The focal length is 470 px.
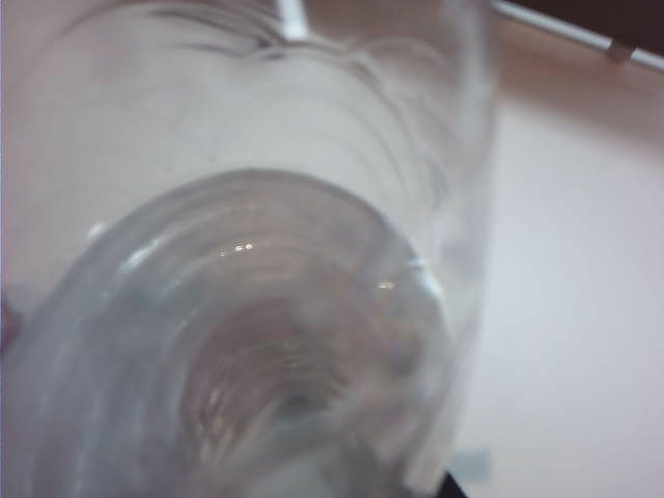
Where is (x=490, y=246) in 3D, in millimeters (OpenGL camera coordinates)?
(131, 1, -405)

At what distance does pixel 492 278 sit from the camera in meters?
0.395

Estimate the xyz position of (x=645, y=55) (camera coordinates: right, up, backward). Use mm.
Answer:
(325, 203, -497)

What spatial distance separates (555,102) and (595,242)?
0.490 feet

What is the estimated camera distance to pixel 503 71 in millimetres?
478

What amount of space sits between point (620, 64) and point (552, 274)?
0.843ft

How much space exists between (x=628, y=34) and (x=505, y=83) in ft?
0.395

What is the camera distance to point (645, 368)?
0.374 m

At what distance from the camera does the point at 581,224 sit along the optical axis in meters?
0.418

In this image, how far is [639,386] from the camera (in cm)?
36.8

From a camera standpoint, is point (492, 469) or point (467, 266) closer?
point (492, 469)

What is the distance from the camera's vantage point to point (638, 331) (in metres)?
0.385

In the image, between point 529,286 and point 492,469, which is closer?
point 492,469

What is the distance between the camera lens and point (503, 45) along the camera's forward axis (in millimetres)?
490

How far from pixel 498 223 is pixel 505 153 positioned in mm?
75

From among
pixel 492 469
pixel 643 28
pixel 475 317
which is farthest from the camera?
pixel 643 28

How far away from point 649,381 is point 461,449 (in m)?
0.163

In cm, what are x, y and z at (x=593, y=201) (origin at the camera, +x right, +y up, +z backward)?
(23.1, 4.1, -42.8)

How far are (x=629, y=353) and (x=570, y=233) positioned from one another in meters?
0.107

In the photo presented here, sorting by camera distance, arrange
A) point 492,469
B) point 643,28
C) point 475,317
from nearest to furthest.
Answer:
point 492,469 < point 475,317 < point 643,28

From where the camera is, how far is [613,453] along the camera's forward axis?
1.142ft

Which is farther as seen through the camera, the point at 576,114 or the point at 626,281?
the point at 576,114

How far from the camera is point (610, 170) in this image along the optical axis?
441mm
